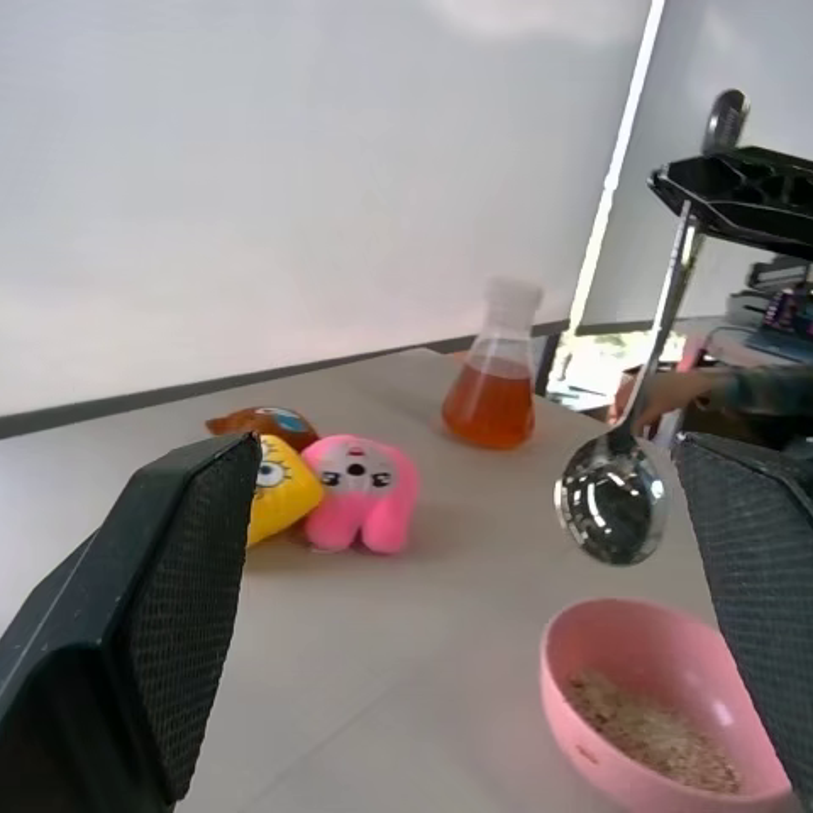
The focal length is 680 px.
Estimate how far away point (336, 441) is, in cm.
51.6
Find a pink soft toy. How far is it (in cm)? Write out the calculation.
Position in the image: (371, 481)
Endpoints: (326, 494), (415, 494)
Size in pixels = 415 − 326 = 89 px
Physical size ≈ 6.7 cm
Depth = focal length × physical size ÷ size in pixels = 680 × 6.7 ÷ 89 = 51.2 cm
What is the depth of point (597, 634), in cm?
39.0
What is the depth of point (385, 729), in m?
0.348
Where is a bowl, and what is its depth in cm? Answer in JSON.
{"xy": [654, 651], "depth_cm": 38.8}
